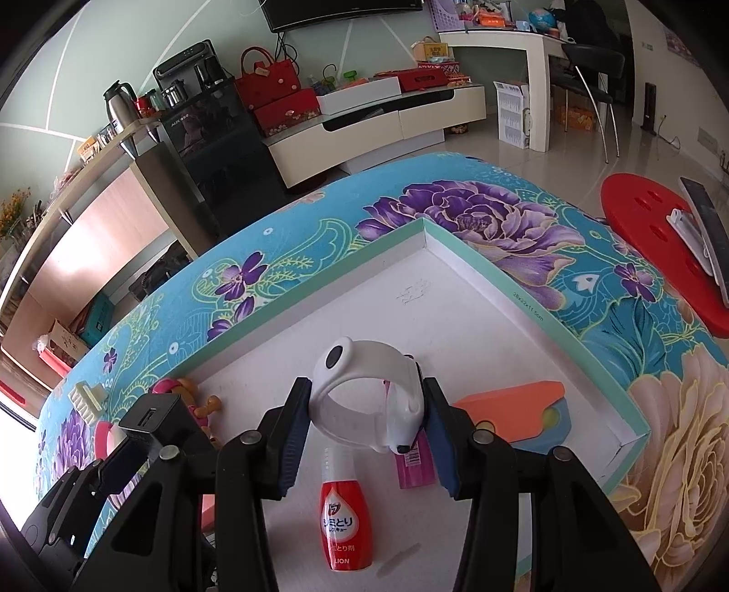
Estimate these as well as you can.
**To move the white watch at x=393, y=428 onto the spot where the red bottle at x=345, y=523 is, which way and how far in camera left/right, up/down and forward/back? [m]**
Left 0.021 m, then down 0.058 m, then forward 0.004 m

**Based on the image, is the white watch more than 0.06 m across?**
No

